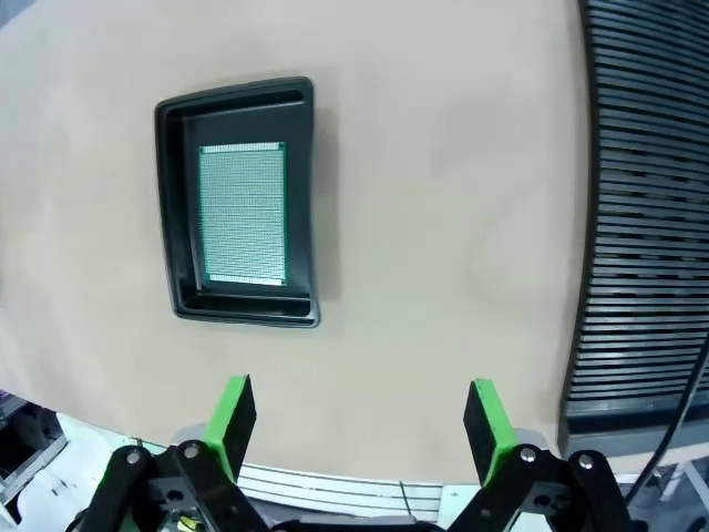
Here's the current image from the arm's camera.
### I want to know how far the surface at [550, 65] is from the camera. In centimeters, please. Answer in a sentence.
From the viewpoint of this photo, the surface at [550, 65] is 24.8 cm away.

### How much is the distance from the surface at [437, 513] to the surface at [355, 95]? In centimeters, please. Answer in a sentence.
The Euclidean distance from the surface at [437, 513] to the surface at [355, 95] measures 60.2 cm.

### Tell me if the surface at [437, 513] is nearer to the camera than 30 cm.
no

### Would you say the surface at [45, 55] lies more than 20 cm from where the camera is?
yes

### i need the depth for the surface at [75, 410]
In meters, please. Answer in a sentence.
The camera is separated from the surface at [75, 410] by 0.454 m.

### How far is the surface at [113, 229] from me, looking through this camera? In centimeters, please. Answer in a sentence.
The surface at [113, 229] has a depth from the camera of 35.4 cm.

